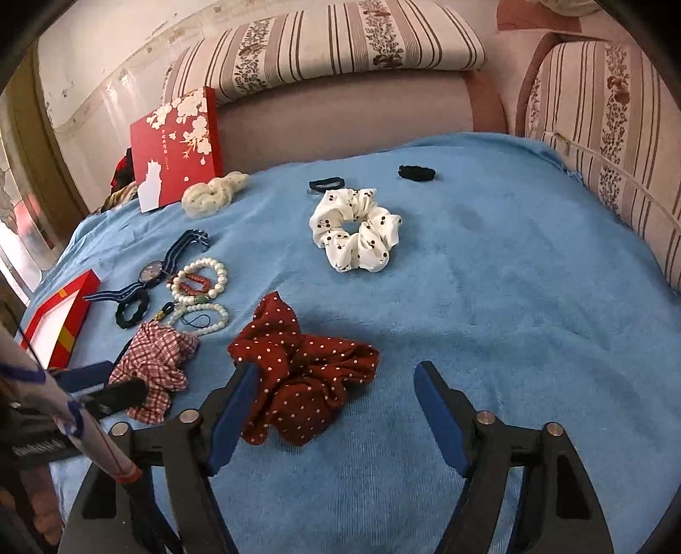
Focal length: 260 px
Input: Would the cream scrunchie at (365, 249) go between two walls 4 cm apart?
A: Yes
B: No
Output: B
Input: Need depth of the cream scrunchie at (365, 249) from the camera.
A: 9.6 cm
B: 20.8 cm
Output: B
